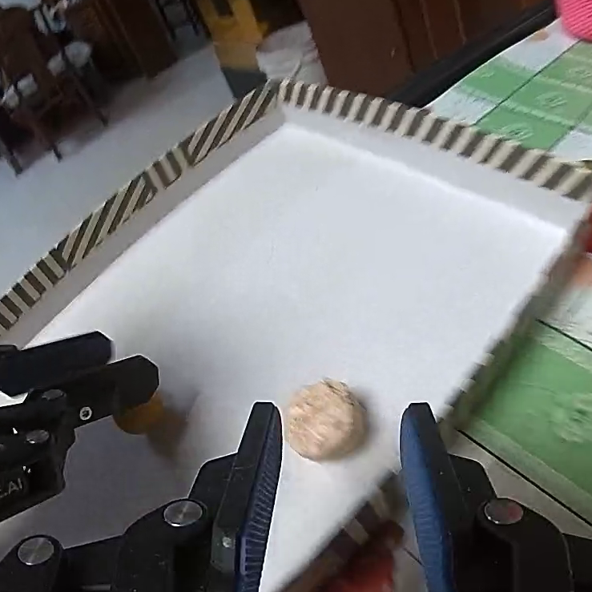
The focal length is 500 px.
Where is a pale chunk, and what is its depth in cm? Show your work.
Position in the image: (327, 419)
Edge pixels: (323, 379), (331, 462)
Apparent size = √((331 - 323)² + (462 - 379)²) = 83 px
Real size ≈ 3.0 cm
Distance = focal length · real size / apparent size = 500 · 3.0 / 83 = 18.1 cm
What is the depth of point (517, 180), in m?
0.221
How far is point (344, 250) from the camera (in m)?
0.243
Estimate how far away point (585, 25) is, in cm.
33.4
